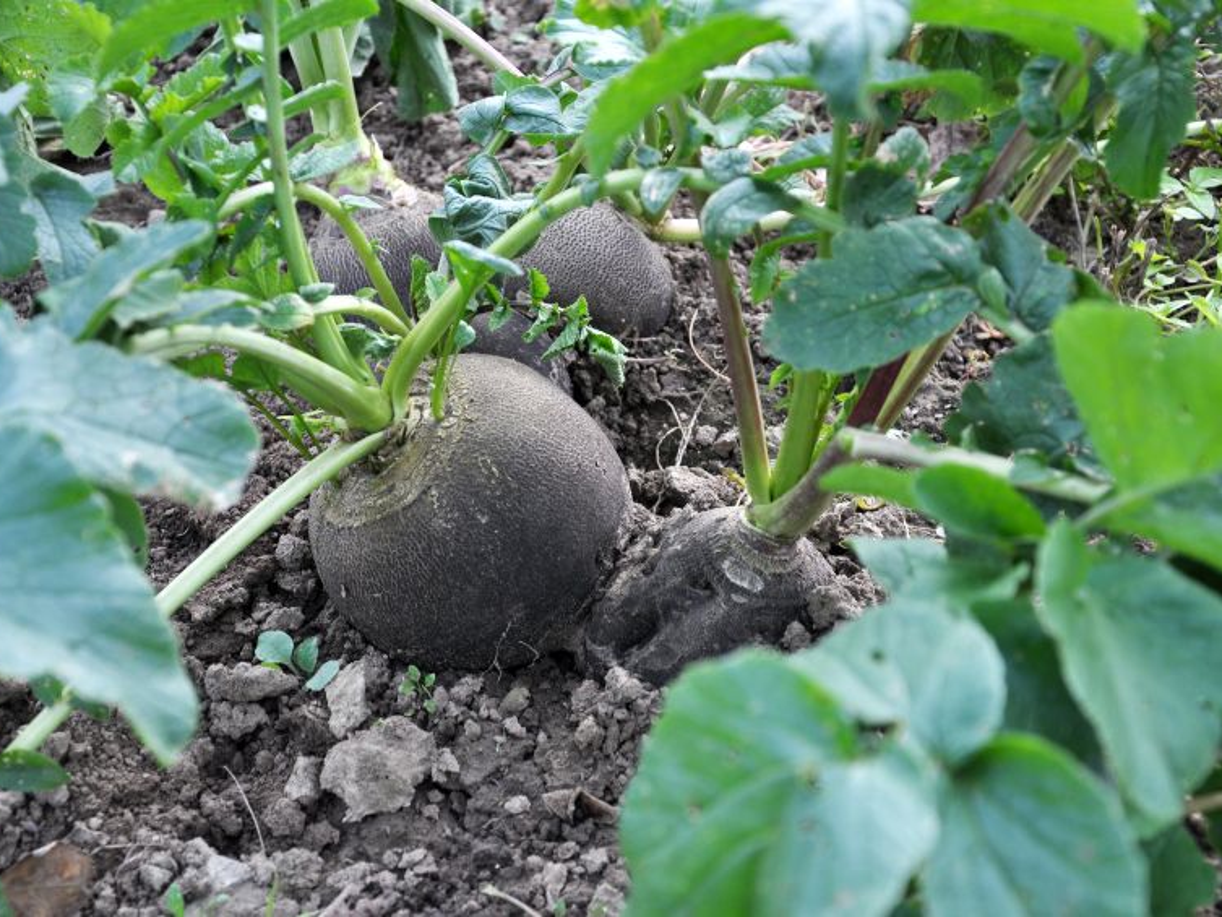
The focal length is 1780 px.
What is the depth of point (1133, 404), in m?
0.38
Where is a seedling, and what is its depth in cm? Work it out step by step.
Position in the image: (296, 658)
Endpoints: (258, 640), (333, 677)
Size in the image = √((333 − 258)² + (677 − 640)²) = 84 px
Physical size ≈ 2.8 cm
Distance = focal length × physical size / size in the image = 1780 × 2.8 / 84 = 59.3 cm
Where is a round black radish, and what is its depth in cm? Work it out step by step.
Position in the image: (476, 523)
Endpoints: (362, 630), (589, 419)
Size in the image = √((589 − 362)² + (630 − 419)²) = 310 px
Physical size ≈ 10.1 cm
Distance = focal length × physical size / size in the image = 1780 × 10.1 / 310 = 58.0 cm
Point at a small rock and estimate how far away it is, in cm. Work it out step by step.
Position in the image: (378, 768)
Endpoints: (335, 794), (432, 736)
Size in the image = √((432 − 335)² + (794 − 736)²) = 113 px
Physical size ≈ 3.6 cm
Distance = focal length × physical size / size in the image = 1780 × 3.6 / 113 = 56.7 cm
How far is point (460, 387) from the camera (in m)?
0.59
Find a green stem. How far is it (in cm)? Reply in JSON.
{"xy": [184, 591], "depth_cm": 48.1}
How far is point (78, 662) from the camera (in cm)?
36.4
